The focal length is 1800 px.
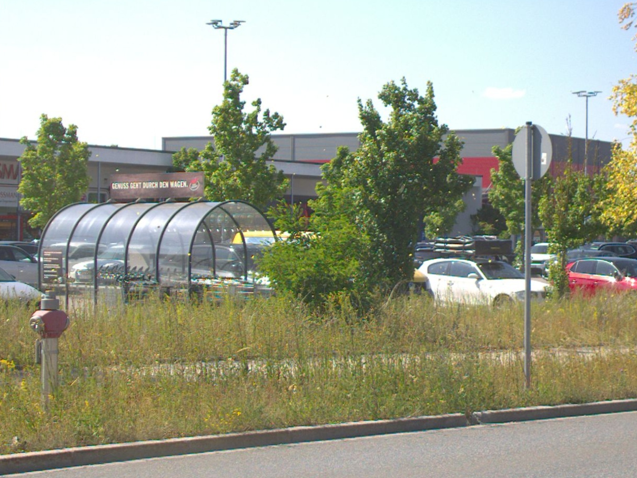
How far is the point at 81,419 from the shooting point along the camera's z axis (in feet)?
43.1

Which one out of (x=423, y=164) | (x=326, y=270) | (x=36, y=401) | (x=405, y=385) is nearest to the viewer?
(x=36, y=401)

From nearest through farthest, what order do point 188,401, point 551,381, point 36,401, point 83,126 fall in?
1. point 36,401
2. point 188,401
3. point 551,381
4. point 83,126

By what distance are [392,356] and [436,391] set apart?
1.81 feet

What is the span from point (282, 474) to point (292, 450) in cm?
146

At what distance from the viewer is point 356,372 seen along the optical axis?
1722cm

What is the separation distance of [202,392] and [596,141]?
970 inches

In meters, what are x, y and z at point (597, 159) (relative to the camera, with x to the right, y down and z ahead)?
(5.92, -1.68, 38.30)

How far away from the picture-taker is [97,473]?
38.6ft

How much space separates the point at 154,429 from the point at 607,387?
6.02m

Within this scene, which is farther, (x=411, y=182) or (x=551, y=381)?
(x=411, y=182)

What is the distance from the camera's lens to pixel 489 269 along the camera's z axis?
42.1 metres

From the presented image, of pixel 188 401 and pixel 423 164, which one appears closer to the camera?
pixel 188 401

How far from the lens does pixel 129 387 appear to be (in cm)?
1464

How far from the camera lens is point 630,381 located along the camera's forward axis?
17936 mm

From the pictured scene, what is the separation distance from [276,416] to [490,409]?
8.55 ft

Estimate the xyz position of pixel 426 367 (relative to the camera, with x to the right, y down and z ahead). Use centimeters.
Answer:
(100, 118, 1671)

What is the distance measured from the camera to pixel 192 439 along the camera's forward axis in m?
13.1

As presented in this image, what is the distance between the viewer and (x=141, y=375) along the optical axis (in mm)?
15178

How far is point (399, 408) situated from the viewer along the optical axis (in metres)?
15.2

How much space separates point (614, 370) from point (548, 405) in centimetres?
272

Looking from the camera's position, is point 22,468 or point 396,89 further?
point 396,89

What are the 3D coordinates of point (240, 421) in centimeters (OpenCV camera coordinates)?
(-59, 139, 1378)
